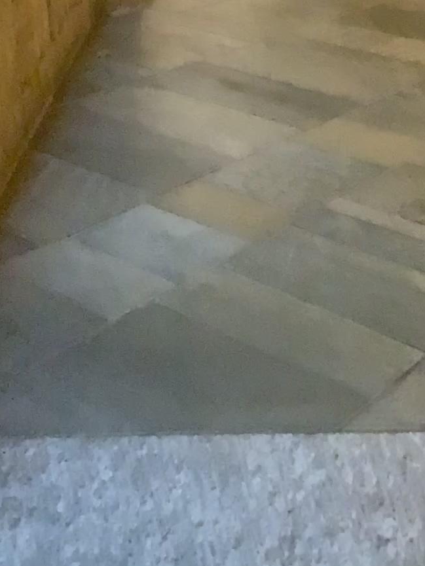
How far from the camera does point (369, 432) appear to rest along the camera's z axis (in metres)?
1.46

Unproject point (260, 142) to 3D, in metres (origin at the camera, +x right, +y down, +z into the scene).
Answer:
(0.11, -0.33, 2.41)

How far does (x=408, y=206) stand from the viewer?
2084 millimetres

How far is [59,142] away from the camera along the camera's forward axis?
2.44 meters

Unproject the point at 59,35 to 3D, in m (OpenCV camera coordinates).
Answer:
(-0.42, -0.68, 2.81)

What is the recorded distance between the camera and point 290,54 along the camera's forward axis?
3037 millimetres

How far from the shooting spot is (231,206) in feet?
6.90

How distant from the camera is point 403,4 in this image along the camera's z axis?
11.8 feet

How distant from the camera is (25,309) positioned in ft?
5.82

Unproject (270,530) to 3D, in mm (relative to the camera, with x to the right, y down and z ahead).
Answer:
(70, 292, 1286)

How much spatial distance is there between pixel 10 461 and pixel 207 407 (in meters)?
0.28

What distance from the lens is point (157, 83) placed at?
9.19ft

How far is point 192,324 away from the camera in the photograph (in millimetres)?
1717
